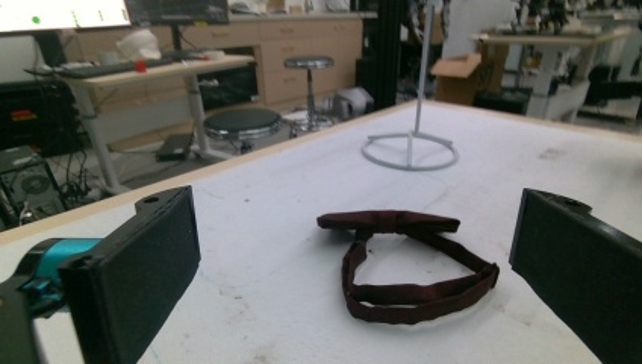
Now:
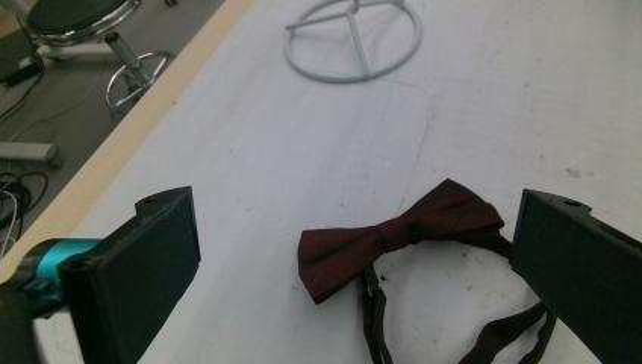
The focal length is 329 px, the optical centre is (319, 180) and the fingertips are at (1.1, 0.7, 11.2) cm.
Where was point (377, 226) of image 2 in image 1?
[377, 212]
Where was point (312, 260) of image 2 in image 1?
[326, 226]
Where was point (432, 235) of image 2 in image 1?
[409, 222]
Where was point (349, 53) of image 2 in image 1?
[402, 157]
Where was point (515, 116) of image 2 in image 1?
[504, 208]
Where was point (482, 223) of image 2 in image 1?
[444, 219]
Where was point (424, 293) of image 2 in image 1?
[395, 266]
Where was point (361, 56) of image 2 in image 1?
[408, 157]
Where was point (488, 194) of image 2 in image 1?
[465, 235]
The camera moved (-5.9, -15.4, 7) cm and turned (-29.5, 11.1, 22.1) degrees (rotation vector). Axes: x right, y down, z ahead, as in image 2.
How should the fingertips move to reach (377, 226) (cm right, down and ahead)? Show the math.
In image 1: (377, 212)
Lens distortion: small
Without the rotation = (377, 212) rotated by (29.5, -11.1, -22.1) degrees = (289, 24)
Disparity in y = 24 − 226 = -202 px
Pixels from centre = 24 − 180 = -156 px
Depth = (focal length × move down − pixels from centre × move ahead) ÷ disparity = (329 × (-15.4) − (-156) × 7) ÷ (-202) = (-5066.6 − (-1092)) ÷ (-202) = -3974.6 ÷ (-202) = 19.7 cm
Right of the camera = (x − centre x) × depth ÷ focal length = (377 − 319) × 19.7 ÷ 329 = 3.5 cm
Down from the camera = (y − centre y) × depth ÷ focal length = (226 − 180) × 19.7 ÷ 329 = 2.8 cm
From the fingertips = (right, down, depth) − fingertips = (3.5, 2.8, 19.7) − (1.1, 0.7, 11.2) = (2.4, 2.1, 8.5) cm
Would the fingertips close on that exact spot? no
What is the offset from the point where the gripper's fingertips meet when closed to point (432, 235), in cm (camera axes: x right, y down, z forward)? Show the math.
In image 1: (409, 222)
Lens distortion: small
Without the rotation = (409, 222) rotated by (29.5, -11.1, -22.1) degrees = (324, 23)
Disparity in y = 23 − 235 = -212 px
Pixels from centre = 23 − 180 = -157 px
Depth = (focal length × move down − pixels from centre × move ahead) ÷ disparity = (329 × (-15.4) − (-157) × 7) ÷ (-212) = (-5066.6 − (-1099)) ÷ (-212) = -3967.6 ÷ (-212) = 18.7 cm
Right of the camera = (x − centre x) × depth ÷ focal length = (432 − 319) × 18.7 ÷ 329 = 6.4 cm
Down from the camera = (y − centre y) × depth ÷ focal length = (235 − 180) × 18.7 ÷ 329 = 3.1 cm
From the fingertips = (right, down, depth) − fingertips = (6.4, 3.1, 18.7) − (1.1, 0.7, 11.2) = (5.3, 2.4, 7.5) cm
Would the fingertips close on that exact spot? no
